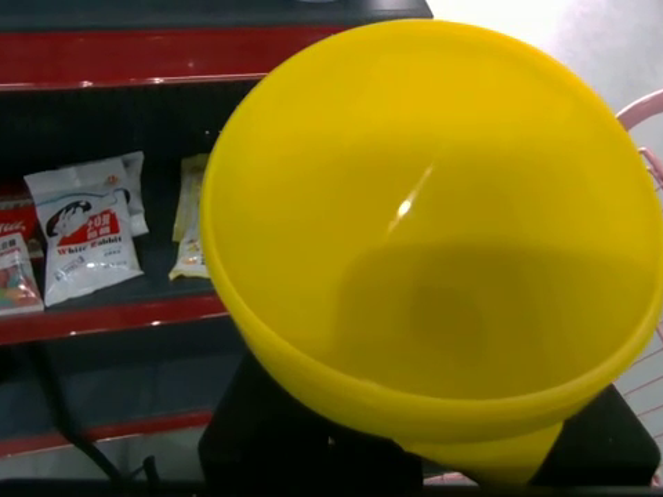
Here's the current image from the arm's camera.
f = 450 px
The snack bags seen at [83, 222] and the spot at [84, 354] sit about 44.7 cm from each other.
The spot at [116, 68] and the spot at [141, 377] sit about 78.3 cm from each other.
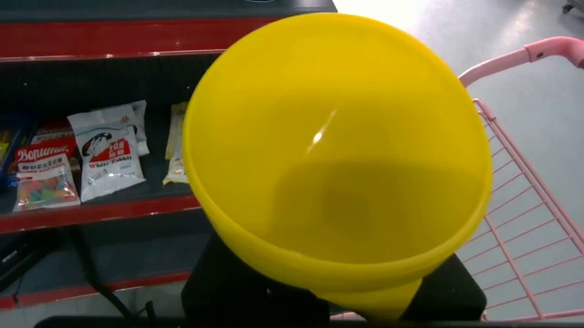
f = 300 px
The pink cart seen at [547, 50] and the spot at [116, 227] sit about 116.9 cm from each other.
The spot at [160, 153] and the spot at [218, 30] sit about 44.0 cm from each other.
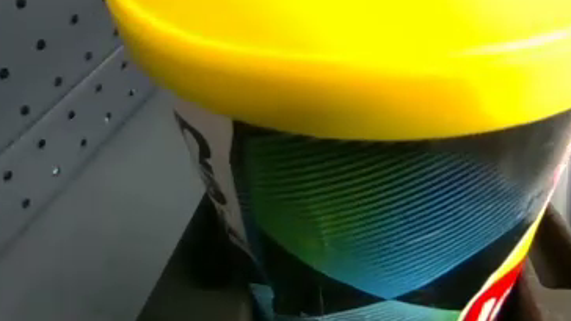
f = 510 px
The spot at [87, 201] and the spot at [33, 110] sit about 6.2 cm from each other.
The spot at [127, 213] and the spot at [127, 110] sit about 7.3 cm from each other.
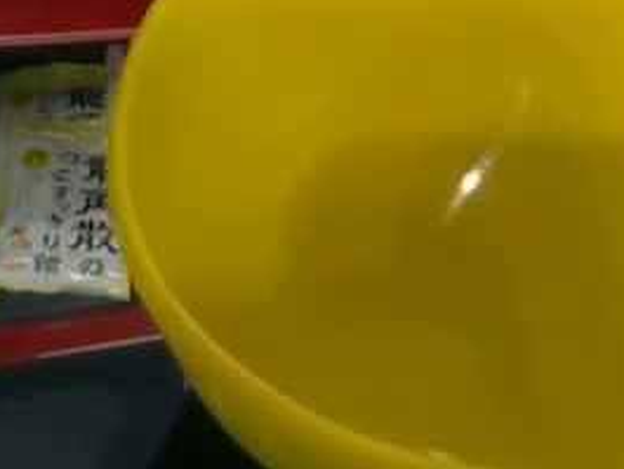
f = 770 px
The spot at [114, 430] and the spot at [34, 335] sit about 33.4 cm from each other.
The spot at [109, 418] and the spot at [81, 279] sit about 37.1 cm from each other.
